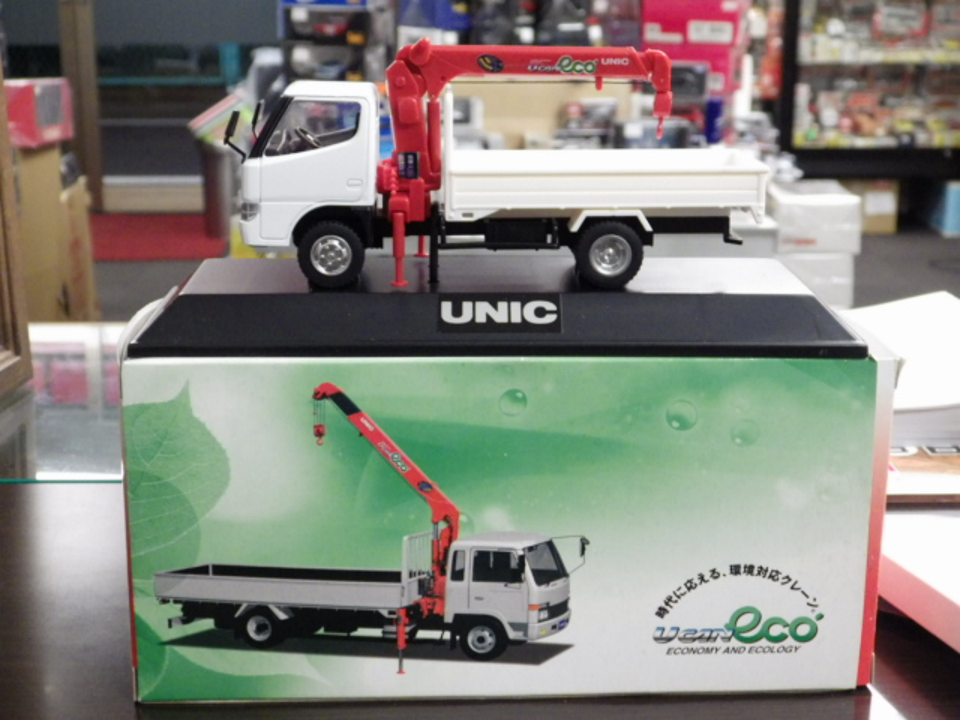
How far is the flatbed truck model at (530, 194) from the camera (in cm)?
48.4
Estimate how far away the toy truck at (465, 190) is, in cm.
48.4
